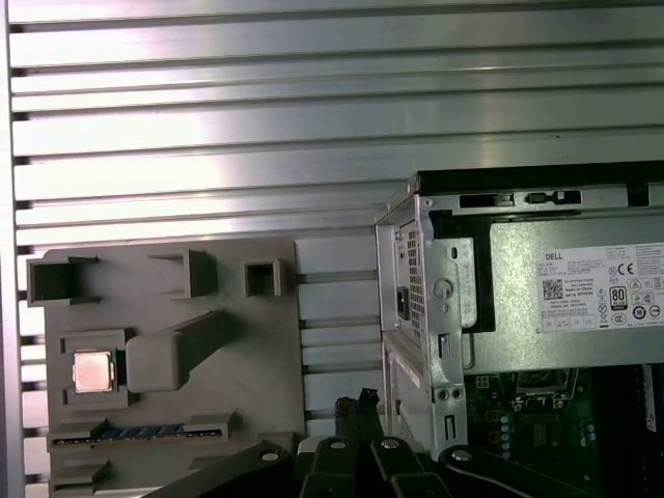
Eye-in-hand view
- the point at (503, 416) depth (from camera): 343 mm
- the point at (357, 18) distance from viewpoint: 374 mm
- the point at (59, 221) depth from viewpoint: 366 mm
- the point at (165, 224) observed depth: 367 mm
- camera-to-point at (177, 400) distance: 355 mm
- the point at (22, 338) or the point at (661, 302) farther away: the point at (22, 338)
